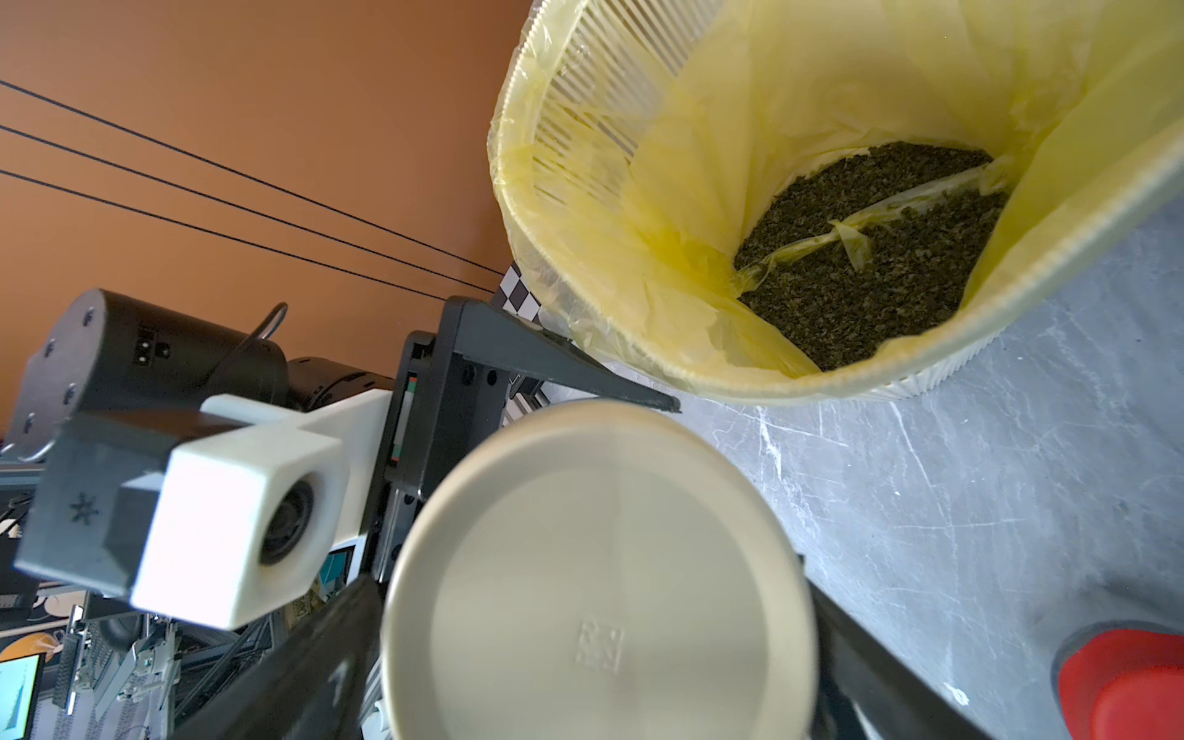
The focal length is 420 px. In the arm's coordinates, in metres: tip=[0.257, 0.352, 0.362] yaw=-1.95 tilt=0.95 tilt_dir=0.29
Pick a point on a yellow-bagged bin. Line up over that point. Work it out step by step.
Yellow-bagged bin: pixel (512, 211)
Where the gripper would land: (582, 597)
Offset right in the image: about -0.085 m
Offset up in the image: about 0.145 m
Image right, in the arm's axes = (cos(yaw), sin(yaw)) = (cos(-1.95), sin(-1.95)) = (-0.370, -0.929)
Image up, in the arm's axes = (-sin(yaw), cos(yaw)) = (0.929, -0.370)
Move = offset right * image right + offset up * image up = -0.085 * (-0.370, -0.929) + 0.145 * (0.929, -0.370) = (0.166, 0.025) m
Goal = tip + move = (0.257, 0.352) + (0.166, 0.025) = (0.423, 0.377) m
Distance to move = sqrt(0.166^2 + 0.025^2) = 0.168 m
Lined up to begin with (within 0.02 m)? 0.168 >= 0.02, so no
